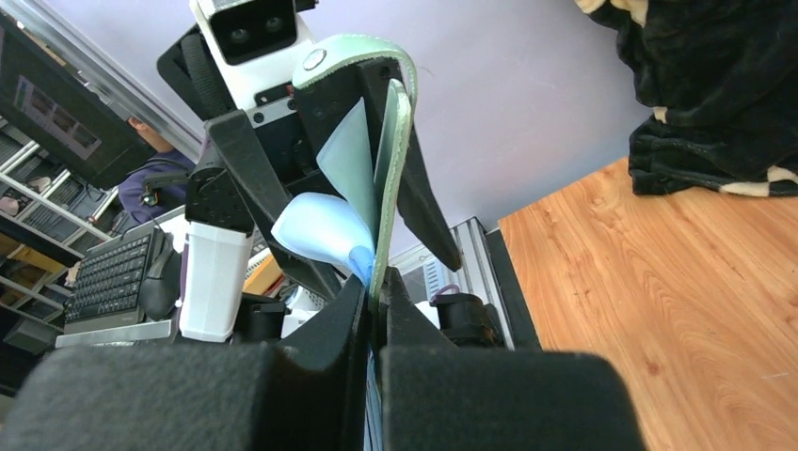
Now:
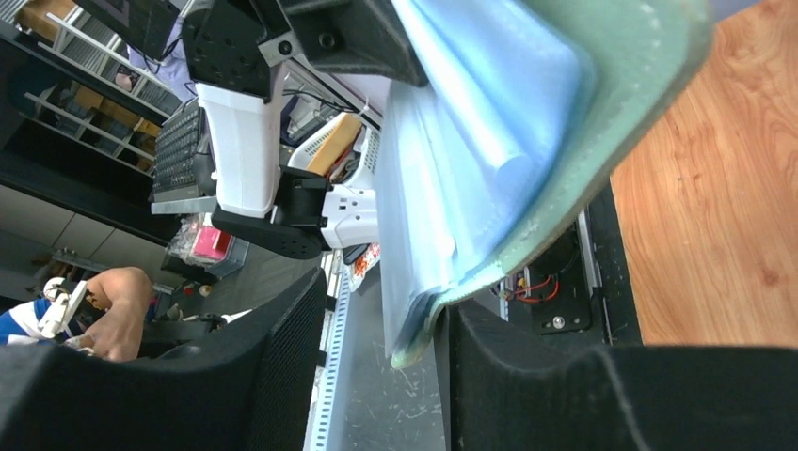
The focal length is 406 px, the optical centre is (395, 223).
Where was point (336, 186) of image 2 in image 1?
[293, 310]
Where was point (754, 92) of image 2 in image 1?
[611, 229]
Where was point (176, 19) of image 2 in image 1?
[151, 158]
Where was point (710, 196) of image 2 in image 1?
[599, 306]
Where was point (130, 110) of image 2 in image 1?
[9, 236]
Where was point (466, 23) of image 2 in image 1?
moved
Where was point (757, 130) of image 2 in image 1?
[619, 255]
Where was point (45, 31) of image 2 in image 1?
out of view
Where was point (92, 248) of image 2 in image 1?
out of view
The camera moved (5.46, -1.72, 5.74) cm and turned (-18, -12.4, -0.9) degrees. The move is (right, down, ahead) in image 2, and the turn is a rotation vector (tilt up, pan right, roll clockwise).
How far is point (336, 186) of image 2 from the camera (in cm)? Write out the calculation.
Same point in image 1: (293, 310)
Lens distortion: small
Corrected for the turn = (293, 310) rotated by (18, 12.4, 0.9) degrees = (384, 179)
Disparity in x = 384 - 336 = 48 px
Pixels from centre = 384 - 395 = -11 px
Depth = (focal length · move right - pixels from centre · move ahead) / disparity = (406 · 5.46 - (-11) · 5.74) / 48 = (2216.76 - (-63.14)) / 48 = 2279.9 / 48 = 47.5 cm
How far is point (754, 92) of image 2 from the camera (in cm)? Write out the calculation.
Same point in image 1: (611, 229)
Lens distortion: small
Corrected for the turn = (611, 229) rotated by (18, 12.4, 0.9) degrees = (757, 92)
Disparity in x = 757 - 754 = 3 px, too small to triangulate
Estimated depth ≈ 44.8 cm
